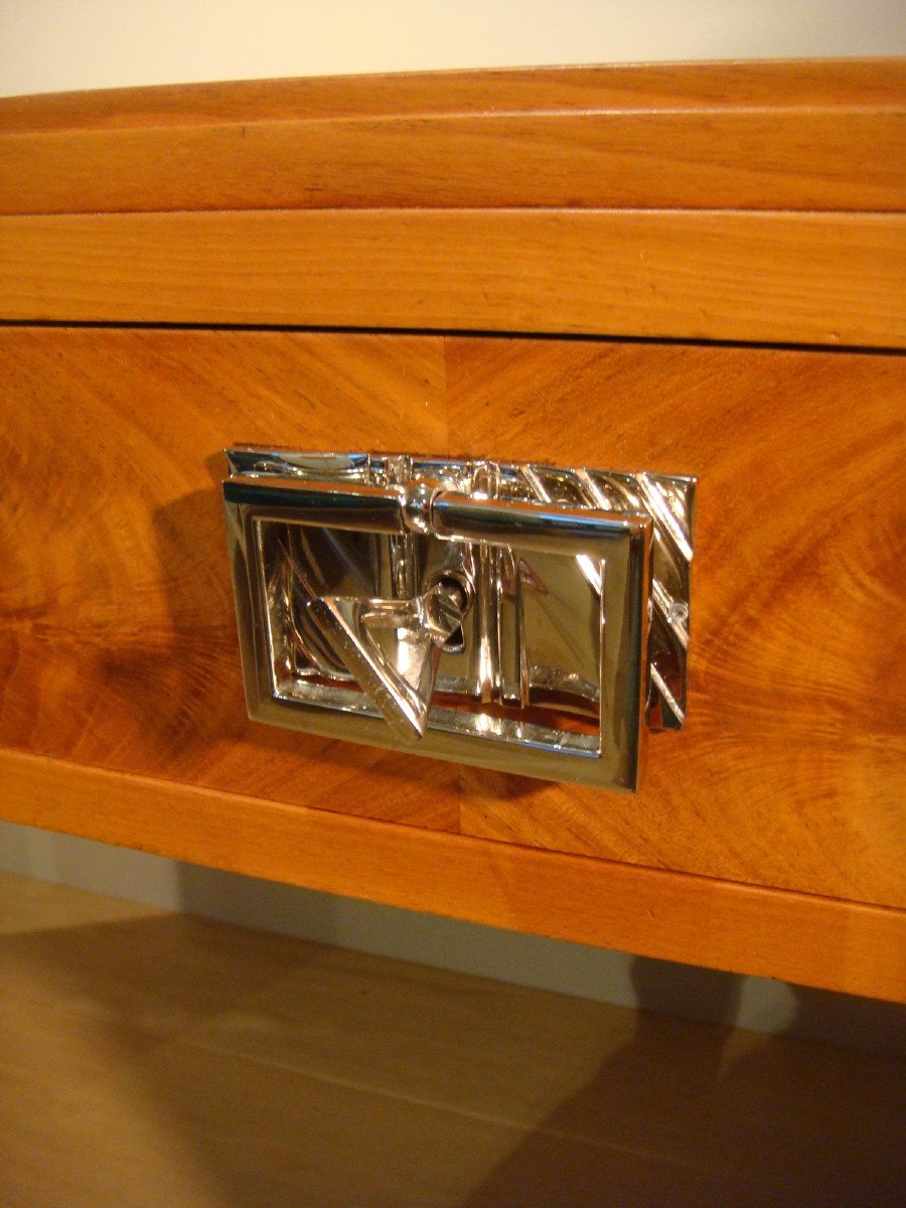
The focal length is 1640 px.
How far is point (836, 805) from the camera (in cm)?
28.2
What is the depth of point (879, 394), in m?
0.26
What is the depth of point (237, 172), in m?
0.28
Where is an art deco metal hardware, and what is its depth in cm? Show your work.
Pixel: (463, 605)
Edges: (231, 562), (684, 645)
Apparent size = √((684 - 231)² + (645 - 562)²) = 461 px
True size ≈ 8.0 cm
Distance from the camera = focal length · true size / apparent size = 1640 · 8.0 / 461 = 28.5 cm
